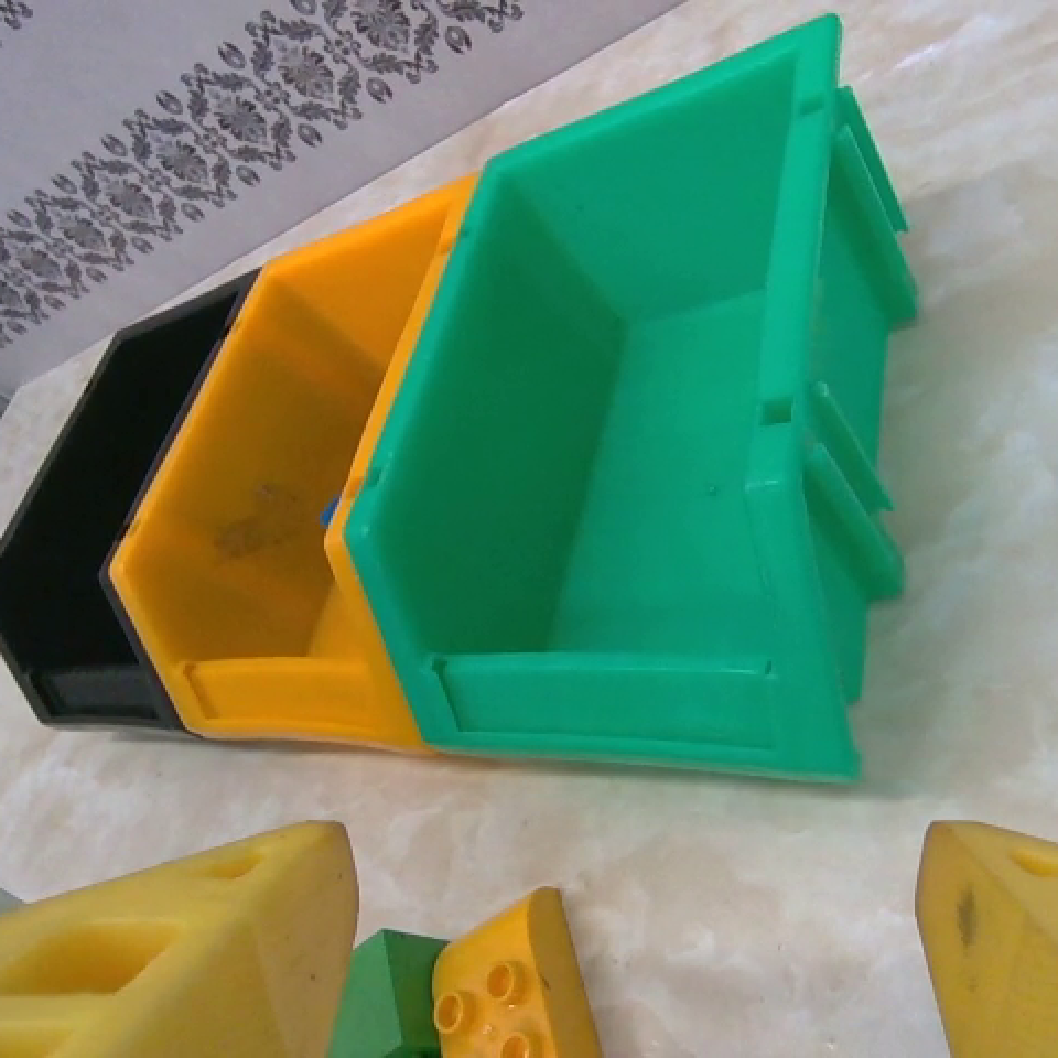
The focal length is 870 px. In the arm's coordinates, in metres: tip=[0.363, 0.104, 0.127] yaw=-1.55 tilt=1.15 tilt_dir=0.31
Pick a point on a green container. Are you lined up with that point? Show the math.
Green container: at (624, 556)
Where the gripper would land if lowered straight down: (948, 992)
Error right in the image ~ -0.071 m
Error up in the image ~ 0.128 m
Image right, in the arm's axes = (cos(yaw), sin(yaw)) = (cos(-1.55), sin(-1.55)) = (0.021, -1.000)
Image up, in the arm's axes = (-sin(yaw), cos(yaw)) = (1.000, 0.021)
Move = error right * image right + error up * image up = -0.071 * (0.021, -1.000) + 0.128 * (1.000, 0.021) = (0.127, 0.074) m
Goal = tip + move = (0.363, 0.104) + (0.127, 0.074) = (0.490, 0.178) m
Distance to move = sqrt(0.127**2 + 0.074**2) = 0.147 m
Lined up (within 0.02 m)? 0.147 >= 0.02, so no
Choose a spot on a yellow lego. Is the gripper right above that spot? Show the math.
Yellow lego: at (508, 986)
Where the gripper would land if lowered straight down: (948, 992)
Error right in the image ~ -0.097 m
Error up in the image ~ 0.007 m
Image right, in the arm's axes = (cos(yaw), sin(yaw)) = (cos(-1.55), sin(-1.55)) = (0.021, -1.000)
Image up, in the arm's axes = (-sin(yaw), cos(yaw)) = (1.000, 0.021)
Move = error right * image right + error up * image up = -0.097 * (0.021, -1.000) + 0.007 * (1.000, 0.021) = (0.005, 0.097) m
Goal = tip + move = (0.363, 0.104) + (0.005, 0.097) = (0.368, 0.201) m
Distance to move = sqrt(0.005**2 + 0.097**2) = 0.097 m
Lined up (within 0.02 m)? 0.097 >= 0.02, so no
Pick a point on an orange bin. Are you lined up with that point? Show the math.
Orange bin: at (239, 594)
Where the gripper would land if lowered straight down: (948, 992)
Error right in the image ~ -0.214 m
Error up in the image ~ 0.142 m
Image right, in the arm's axes = (cos(yaw), sin(yaw)) = (cos(-1.55), sin(-1.55)) = (0.021, -1.000)
Image up, in the arm's axes = (-sin(yaw), cos(yaw)) = (1.000, 0.021)
Move = error right * image right + error up * image up = -0.214 * (0.021, -1.000) + 0.142 * (1.000, 0.021) = (0.138, 0.217) m
Goal = tip + move = (0.363, 0.104) + (0.138, 0.217) = (0.501, 0.321) m
Distance to move = sqrt(0.138**2 + 0.217**2) = 0.257 m
Lined up (within 0.02 m)? 0.257 >= 0.02, so no
